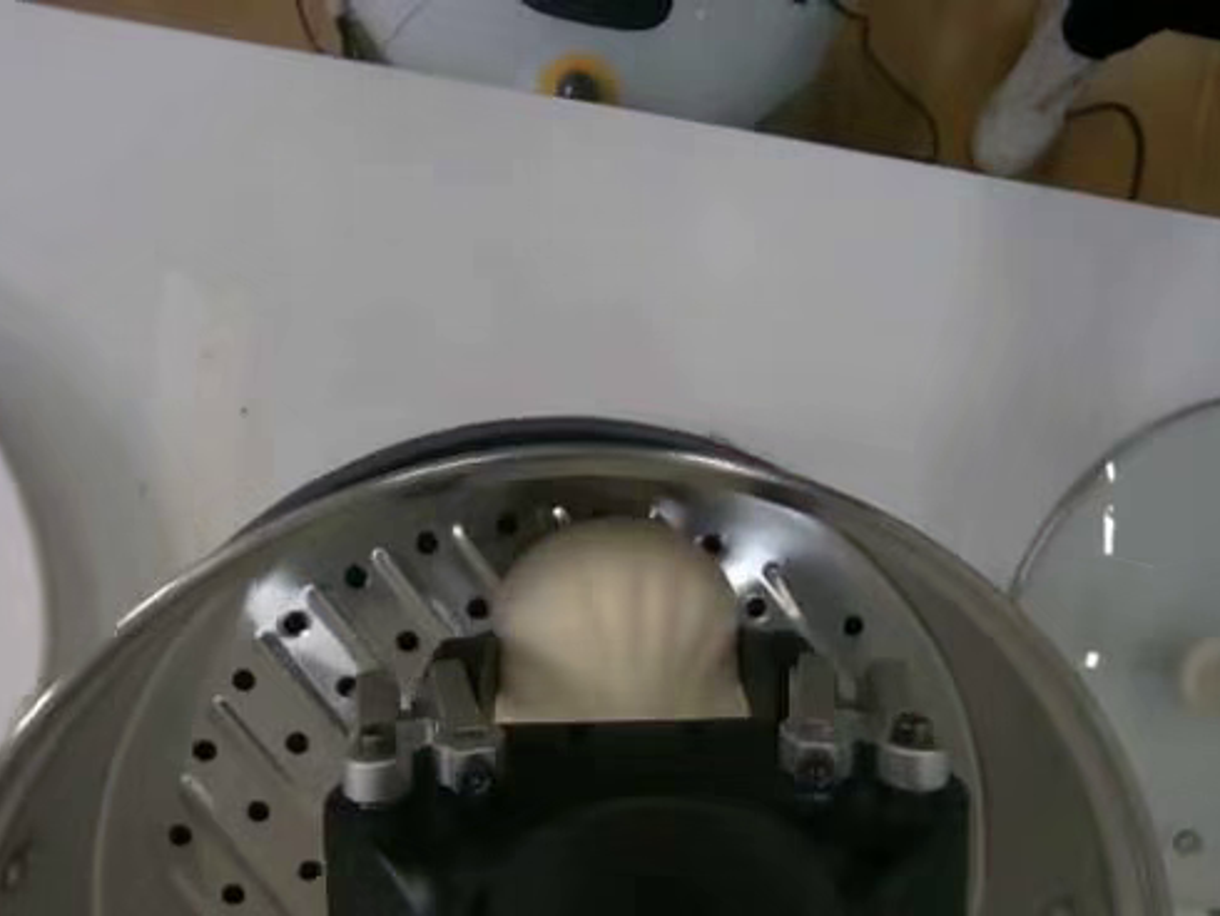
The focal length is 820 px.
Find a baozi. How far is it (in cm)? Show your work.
Pixel: (616, 618)
Endpoints: (497, 622), (738, 617)
Apparent size = sqrt((738 - 497)^2 + (622 - 617)^2) = 241 px
Physical size ≈ 7.1 cm
Distance = focal length * physical size / apparent size = 820 * 7.1 / 241 = 24.2 cm
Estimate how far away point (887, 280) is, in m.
0.403
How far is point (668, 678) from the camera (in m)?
0.232
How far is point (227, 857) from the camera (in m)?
0.248
